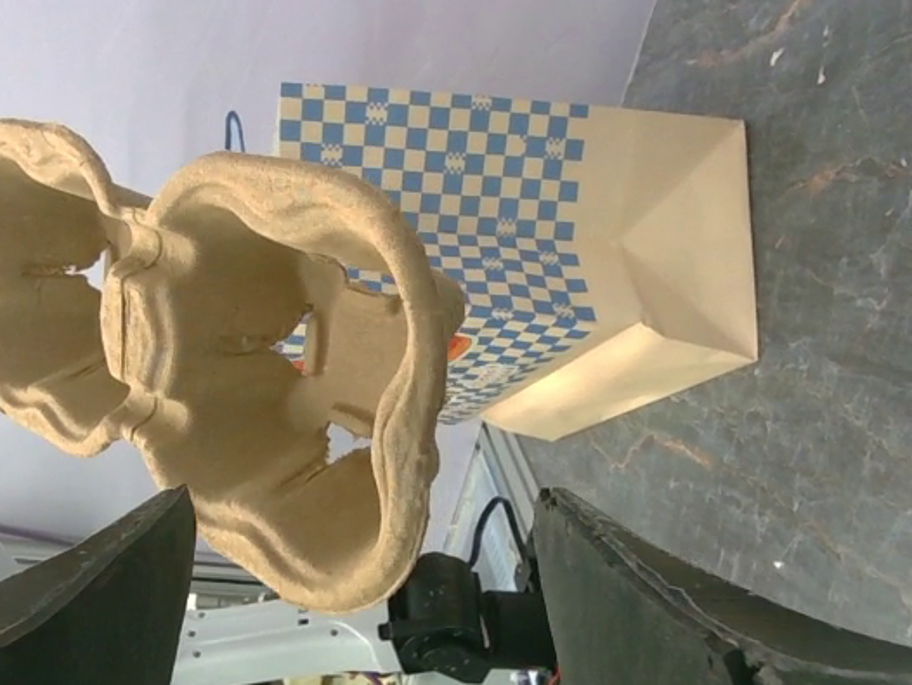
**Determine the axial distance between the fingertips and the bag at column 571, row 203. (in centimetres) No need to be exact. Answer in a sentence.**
The bag at column 571, row 203 lies ahead of the gripper tips, along the gripper axis, by 30 cm.

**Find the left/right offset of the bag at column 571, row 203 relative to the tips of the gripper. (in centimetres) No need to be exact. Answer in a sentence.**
The arm's lateral step to align the jaws with the bag at column 571, row 203 is 12 cm to the right.

